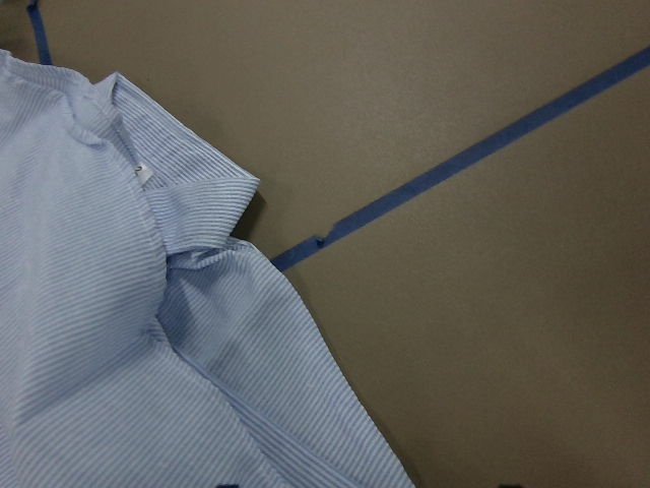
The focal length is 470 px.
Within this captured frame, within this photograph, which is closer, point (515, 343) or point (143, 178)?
point (515, 343)

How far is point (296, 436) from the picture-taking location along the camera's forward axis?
21.6 cm

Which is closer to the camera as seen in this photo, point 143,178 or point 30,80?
point 143,178

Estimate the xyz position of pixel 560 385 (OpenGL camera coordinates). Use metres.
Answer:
(0.100, -0.061, -0.200)

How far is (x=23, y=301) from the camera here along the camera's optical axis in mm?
262

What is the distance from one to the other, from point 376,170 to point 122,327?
16.0cm

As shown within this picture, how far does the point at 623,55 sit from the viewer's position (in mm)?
252

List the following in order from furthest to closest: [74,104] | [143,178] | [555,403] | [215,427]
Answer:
[74,104] → [143,178] → [215,427] → [555,403]

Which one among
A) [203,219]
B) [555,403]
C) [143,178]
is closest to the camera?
[555,403]

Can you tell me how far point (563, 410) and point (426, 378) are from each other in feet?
0.188

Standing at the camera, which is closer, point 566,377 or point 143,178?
point 566,377

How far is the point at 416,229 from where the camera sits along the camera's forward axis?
0.243 m

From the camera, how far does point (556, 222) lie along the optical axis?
0.745 feet

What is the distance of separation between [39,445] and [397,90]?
0.864 feet

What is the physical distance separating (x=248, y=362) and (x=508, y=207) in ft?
0.493

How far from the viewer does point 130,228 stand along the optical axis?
0.270 metres

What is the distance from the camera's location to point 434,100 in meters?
0.272

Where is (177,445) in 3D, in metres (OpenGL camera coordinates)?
(-0.068, -0.093, -0.214)

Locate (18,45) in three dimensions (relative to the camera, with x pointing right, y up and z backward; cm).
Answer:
(-26.5, 17.0, -40.3)

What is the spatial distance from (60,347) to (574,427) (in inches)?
9.57

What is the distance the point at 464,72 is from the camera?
274mm

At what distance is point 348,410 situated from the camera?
8.44 inches

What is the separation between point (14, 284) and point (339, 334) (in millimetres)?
195
